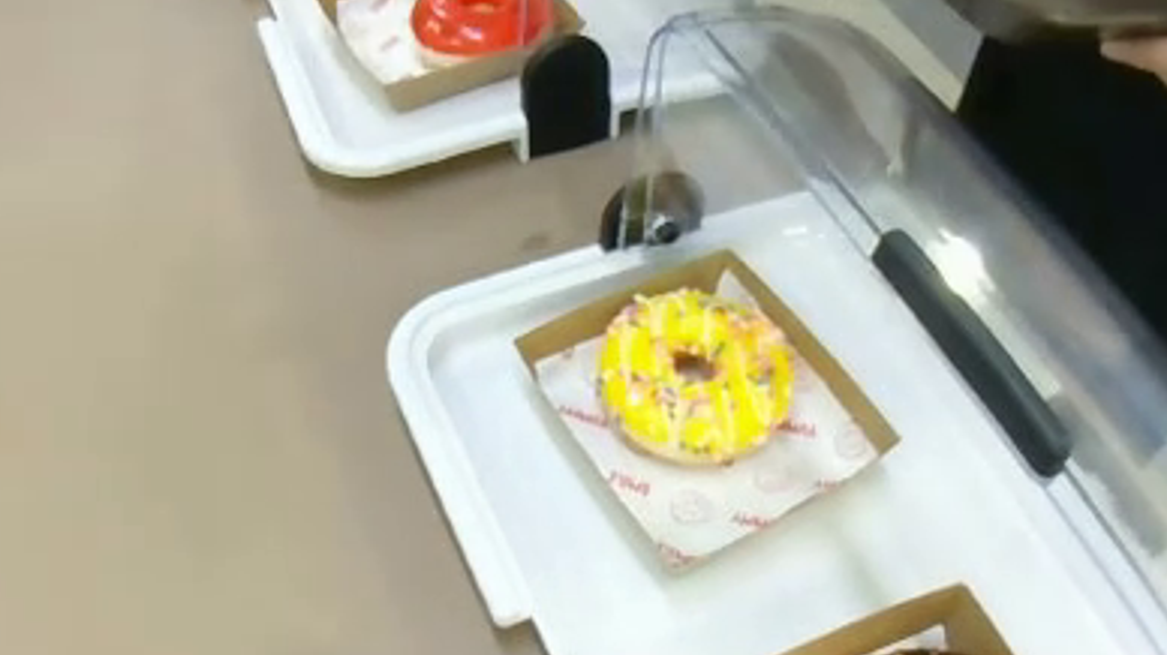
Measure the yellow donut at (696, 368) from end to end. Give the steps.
Physical size ≈ 9.0 cm
Edge pixels: (600, 377), (789, 377)
Apparent size = 789 − 600 = 189 px
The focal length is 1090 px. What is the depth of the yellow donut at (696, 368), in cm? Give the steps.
Depth = focal length × physical size ÷ apparent size = 1090 × 9.0 ÷ 189 = 51.9 cm
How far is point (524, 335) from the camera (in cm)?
52.5
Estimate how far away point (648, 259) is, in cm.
56.1
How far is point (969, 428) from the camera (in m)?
0.533
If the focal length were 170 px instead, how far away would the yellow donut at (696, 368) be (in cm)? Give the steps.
Depth = focal length × physical size ÷ apparent size = 170 × 9.0 ÷ 189 = 8.1 cm
